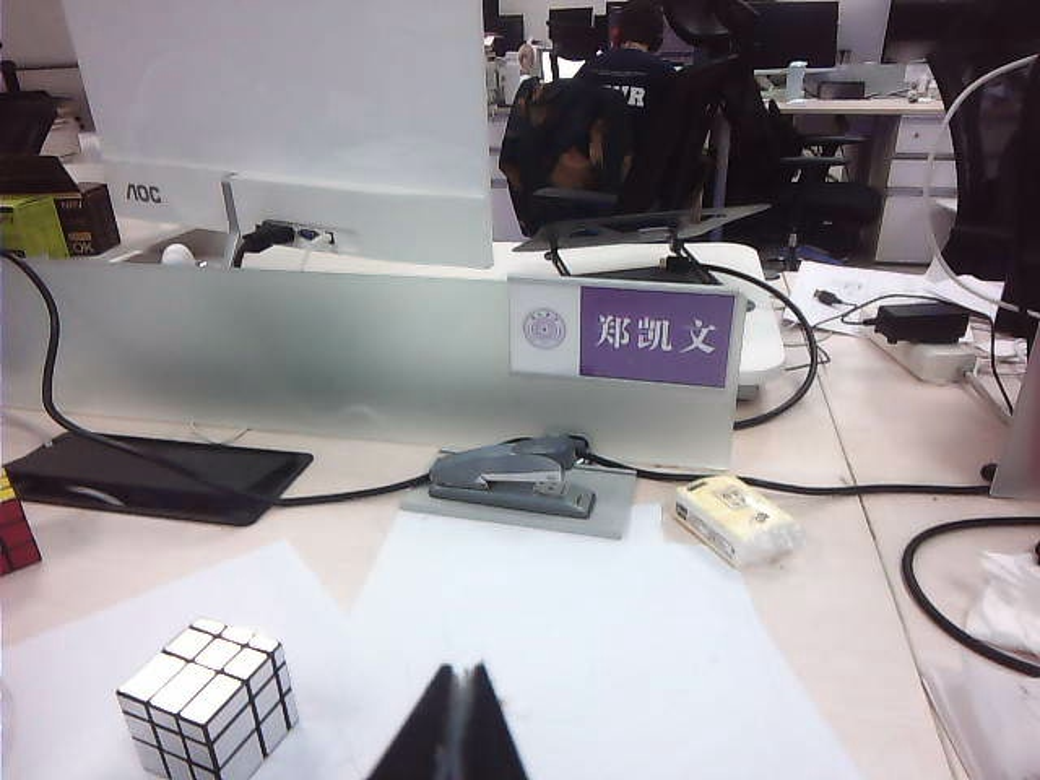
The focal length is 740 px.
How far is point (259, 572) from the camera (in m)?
0.533
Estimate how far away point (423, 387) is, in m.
0.668
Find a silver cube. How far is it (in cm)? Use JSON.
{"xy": [207, 707], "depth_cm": 35.6}
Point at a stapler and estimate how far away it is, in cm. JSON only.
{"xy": [517, 475], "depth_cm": 58.3}
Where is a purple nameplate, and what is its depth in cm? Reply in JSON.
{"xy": [641, 333], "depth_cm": 59.3}
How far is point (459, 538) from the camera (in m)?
0.562
